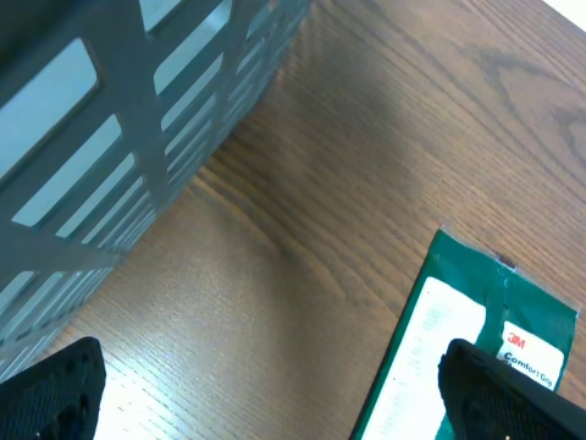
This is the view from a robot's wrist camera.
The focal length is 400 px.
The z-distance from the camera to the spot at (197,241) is 28.0 centimetres.
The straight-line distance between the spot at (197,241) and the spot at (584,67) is 39.6 centimetres.
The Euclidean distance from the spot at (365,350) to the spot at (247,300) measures 9.5 centimetres.
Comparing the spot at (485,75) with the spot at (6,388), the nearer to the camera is the spot at (6,388).
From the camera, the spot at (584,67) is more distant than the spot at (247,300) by 11.0 centimetres.
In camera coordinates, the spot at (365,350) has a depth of 29.4 centimetres.
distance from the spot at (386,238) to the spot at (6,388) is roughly 27.7 centimetres
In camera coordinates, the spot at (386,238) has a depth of 31.3 centimetres.
